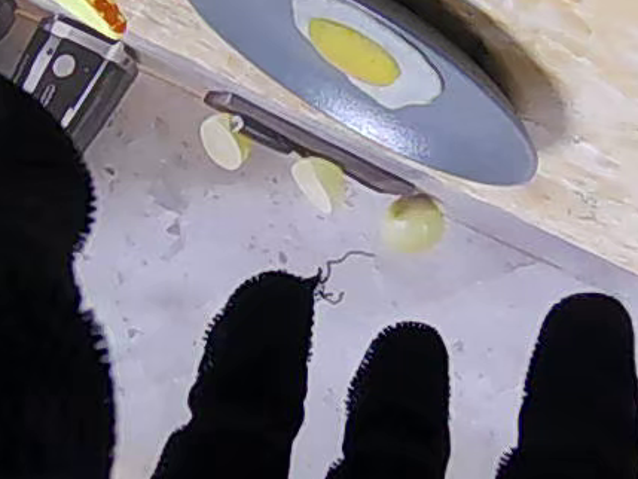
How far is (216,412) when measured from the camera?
0.415 feet

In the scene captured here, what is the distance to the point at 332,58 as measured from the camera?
381 millimetres

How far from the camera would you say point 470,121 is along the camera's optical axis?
1.172 feet

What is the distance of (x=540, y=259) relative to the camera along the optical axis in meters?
0.576

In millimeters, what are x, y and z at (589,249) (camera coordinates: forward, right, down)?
(511, 169, 6)

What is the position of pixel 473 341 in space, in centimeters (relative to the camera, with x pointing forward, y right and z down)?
(57.6, 10.9, 7.1)

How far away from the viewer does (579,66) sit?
281 millimetres

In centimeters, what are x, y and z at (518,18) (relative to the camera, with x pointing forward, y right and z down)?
(27.1, 6.6, -7.3)

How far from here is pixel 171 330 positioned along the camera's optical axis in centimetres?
61.7

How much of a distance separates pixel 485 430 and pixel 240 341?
1.511 feet

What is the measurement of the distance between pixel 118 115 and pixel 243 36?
286 mm

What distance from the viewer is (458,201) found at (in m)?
0.583

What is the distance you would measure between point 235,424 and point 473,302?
47.4cm

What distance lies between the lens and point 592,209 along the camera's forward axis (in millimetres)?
426

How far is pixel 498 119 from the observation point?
327mm
